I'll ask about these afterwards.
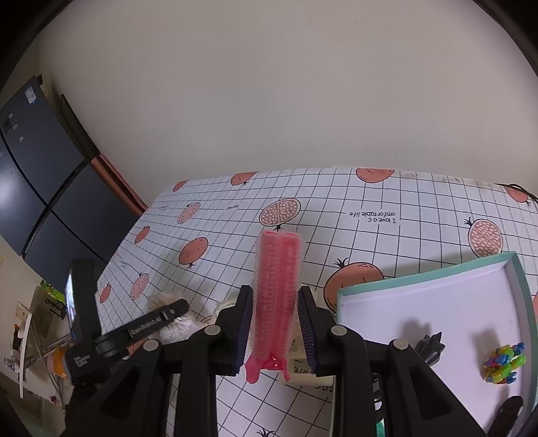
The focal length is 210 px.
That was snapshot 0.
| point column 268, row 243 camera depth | 106 mm. |
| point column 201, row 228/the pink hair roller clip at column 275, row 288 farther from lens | Point column 201, row 228. |
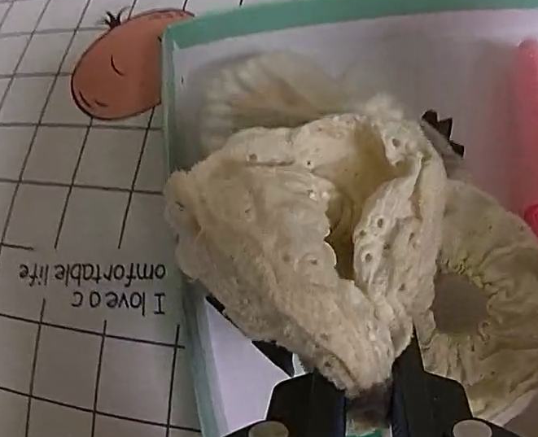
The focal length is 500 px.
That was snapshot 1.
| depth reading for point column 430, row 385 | 91 mm. |
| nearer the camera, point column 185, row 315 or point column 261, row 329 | Point column 261, row 329. |
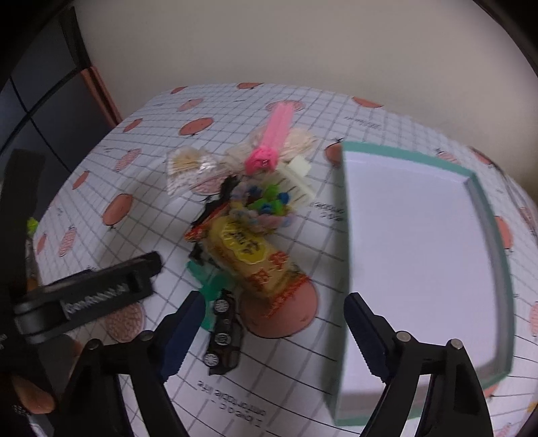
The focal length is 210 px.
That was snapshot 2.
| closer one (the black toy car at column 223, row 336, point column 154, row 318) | The black toy car at column 223, row 336. |
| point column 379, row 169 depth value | 235 mm. |
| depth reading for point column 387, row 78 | 301 mm. |
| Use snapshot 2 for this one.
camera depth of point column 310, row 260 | 192 mm. |
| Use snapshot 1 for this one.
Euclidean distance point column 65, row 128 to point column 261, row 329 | 153 mm. |
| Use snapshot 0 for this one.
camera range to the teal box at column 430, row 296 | 161 mm. |
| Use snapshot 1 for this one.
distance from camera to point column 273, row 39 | 208 mm. |
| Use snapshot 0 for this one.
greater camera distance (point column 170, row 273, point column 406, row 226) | Point column 170, row 273. |
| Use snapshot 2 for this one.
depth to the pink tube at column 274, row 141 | 194 mm. |
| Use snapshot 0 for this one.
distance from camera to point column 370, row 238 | 240 mm. |
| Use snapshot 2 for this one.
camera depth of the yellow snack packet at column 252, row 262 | 158 mm. |
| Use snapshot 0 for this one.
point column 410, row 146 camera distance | 285 mm. |
